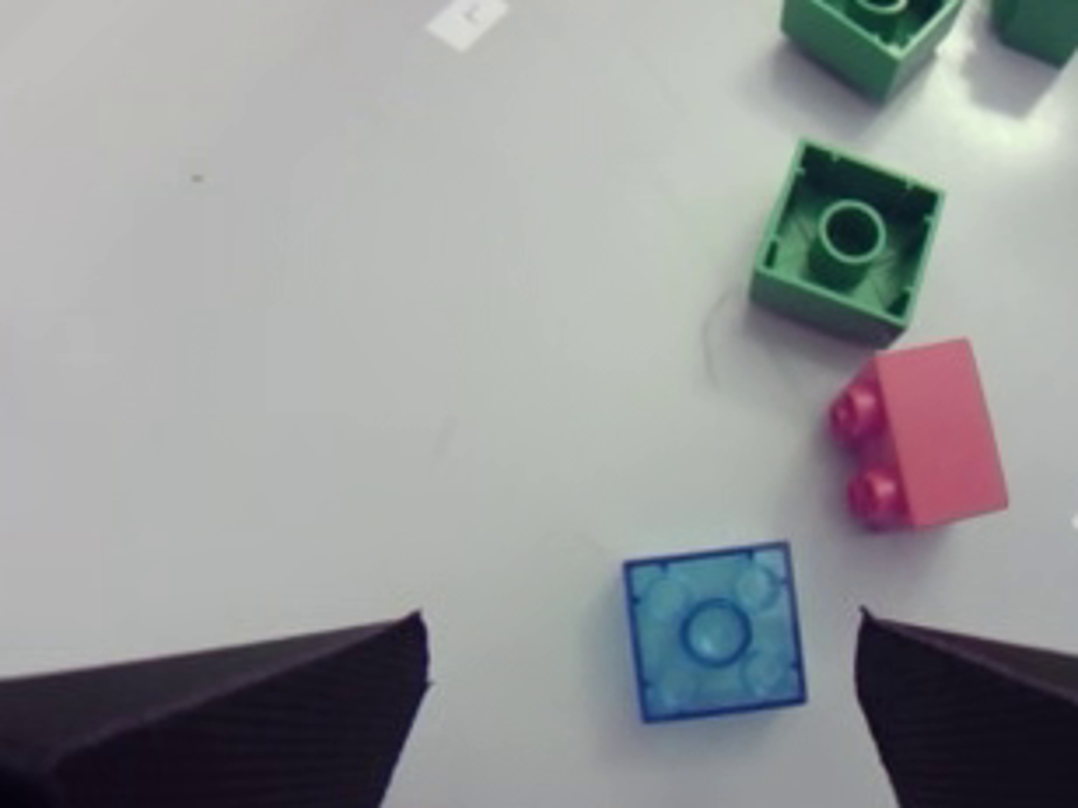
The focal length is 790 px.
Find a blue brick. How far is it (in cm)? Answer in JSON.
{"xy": [708, 596], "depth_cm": 14.3}
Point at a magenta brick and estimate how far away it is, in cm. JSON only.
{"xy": [908, 417], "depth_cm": 13.2}
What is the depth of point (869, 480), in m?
0.14
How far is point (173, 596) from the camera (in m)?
0.17
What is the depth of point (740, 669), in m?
0.14
